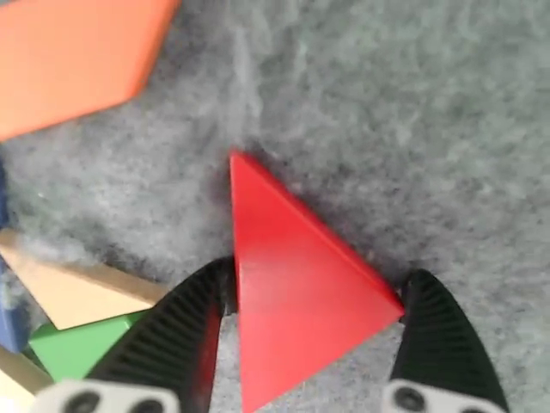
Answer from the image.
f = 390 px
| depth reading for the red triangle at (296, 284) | 4.3 inches |
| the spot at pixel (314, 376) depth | 5.4 inches |
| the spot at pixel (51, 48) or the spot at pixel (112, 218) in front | the spot at pixel (51, 48) |
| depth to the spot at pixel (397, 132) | 3.9 inches |
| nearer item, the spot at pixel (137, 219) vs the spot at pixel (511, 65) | the spot at pixel (511, 65) |
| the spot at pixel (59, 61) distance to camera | 3.4 inches |
